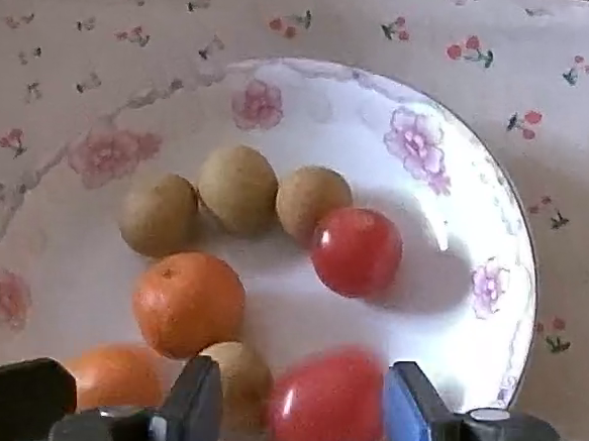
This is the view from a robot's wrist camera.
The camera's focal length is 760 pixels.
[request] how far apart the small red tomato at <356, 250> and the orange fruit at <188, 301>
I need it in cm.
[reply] 5.2 cm
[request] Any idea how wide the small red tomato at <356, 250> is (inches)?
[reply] 1.0 in
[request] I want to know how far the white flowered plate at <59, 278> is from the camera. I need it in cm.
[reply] 25.4 cm
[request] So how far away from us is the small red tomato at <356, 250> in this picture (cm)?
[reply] 22.1 cm
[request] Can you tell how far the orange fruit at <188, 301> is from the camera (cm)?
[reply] 22.0 cm
